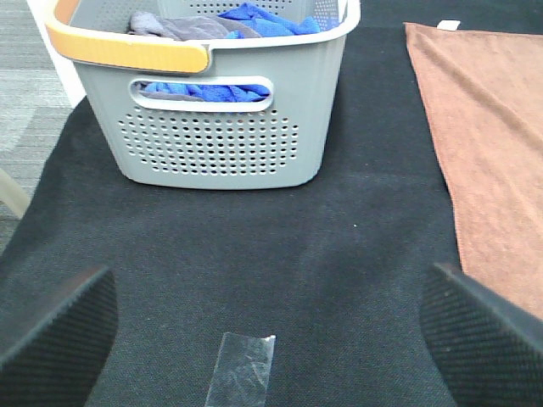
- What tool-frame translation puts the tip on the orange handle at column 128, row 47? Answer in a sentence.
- Reaching the orange handle at column 128, row 47 means the fingers travel 10.8 cm to the left, 5.6 cm up and 25.1 cm forward.
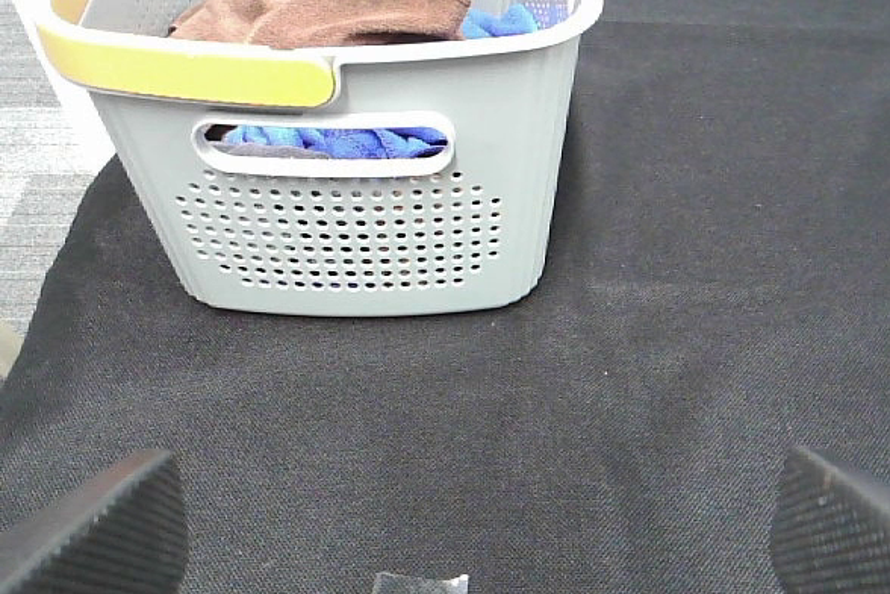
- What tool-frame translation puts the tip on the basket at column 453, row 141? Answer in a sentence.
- Reaching the basket at column 453, row 141 means the fingers travel 1.0 cm to the left, 1.7 cm up and 27.6 cm forward.
